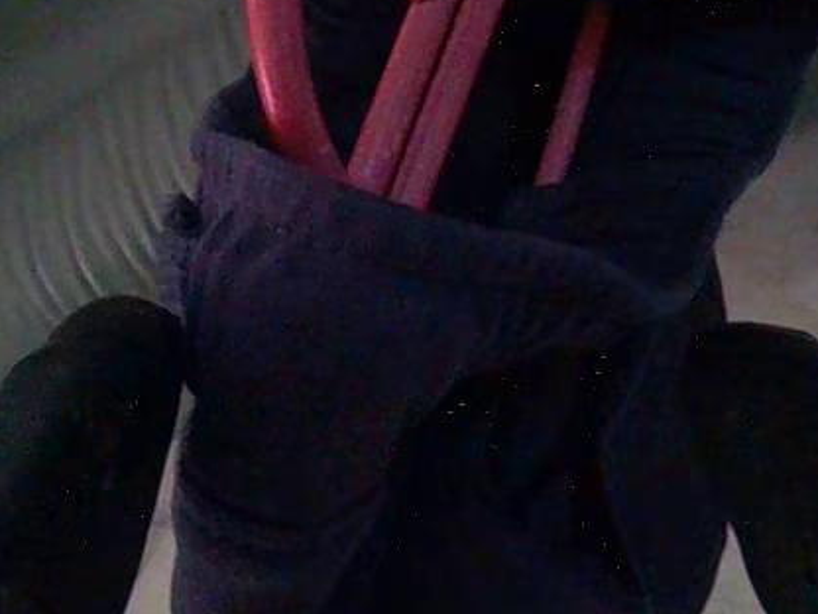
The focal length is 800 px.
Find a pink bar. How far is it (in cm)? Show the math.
Location: (583, 69)
Opposite edges: (550, 183), (603, 0)
Size in pixels = sqrt((603 - 550)^2 + (183 - 0)^2) = 191 px
Real size ≈ 2.7 cm
Distance = focal length * real size / size in pixels = 800 * 2.7 / 191 = 11.3 cm
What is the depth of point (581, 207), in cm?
10.8
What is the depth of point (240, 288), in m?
0.08
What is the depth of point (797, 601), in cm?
7.8
